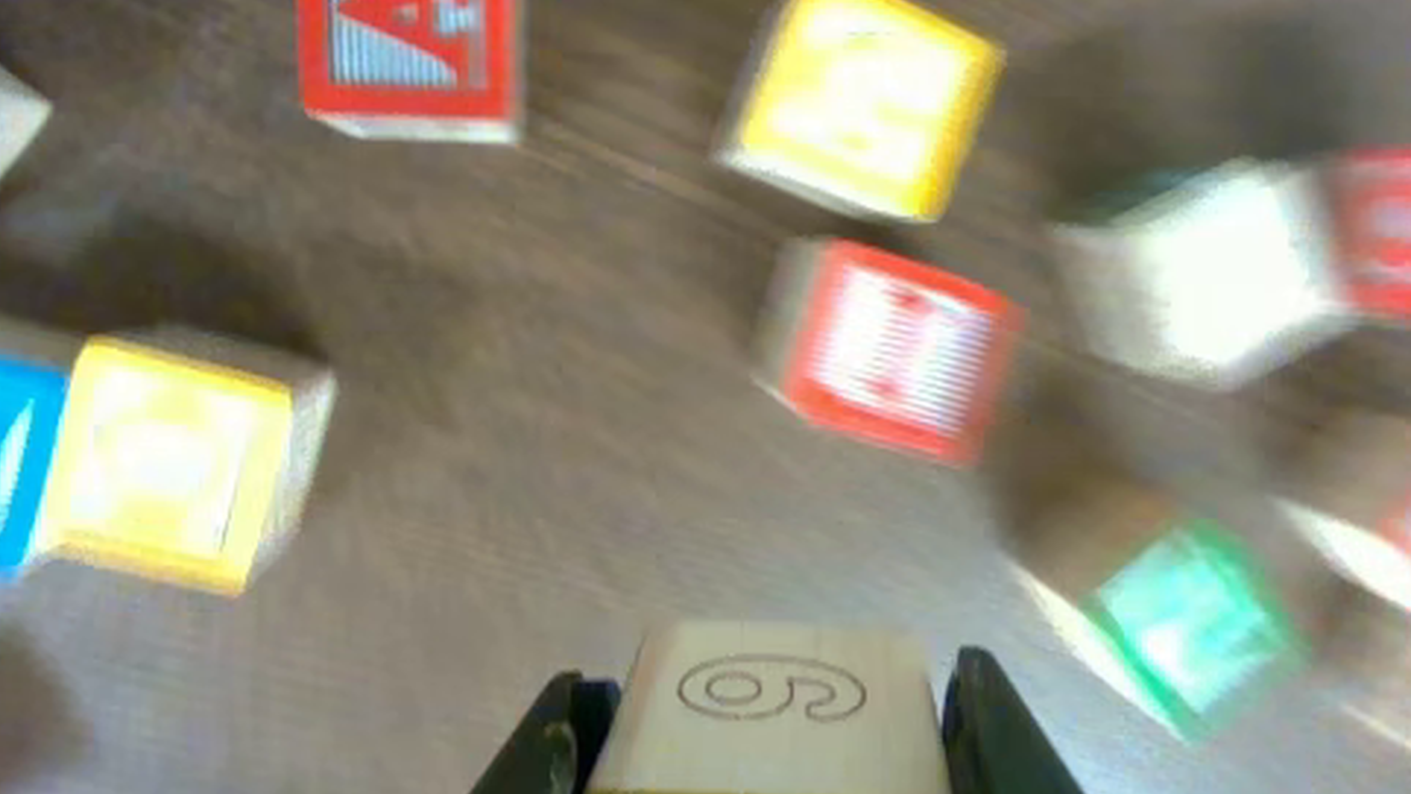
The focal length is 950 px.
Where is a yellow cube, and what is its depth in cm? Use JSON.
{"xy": [870, 83], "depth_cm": 14.8}
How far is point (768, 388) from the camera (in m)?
0.182
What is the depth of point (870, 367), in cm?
15.0
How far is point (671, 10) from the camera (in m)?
0.170
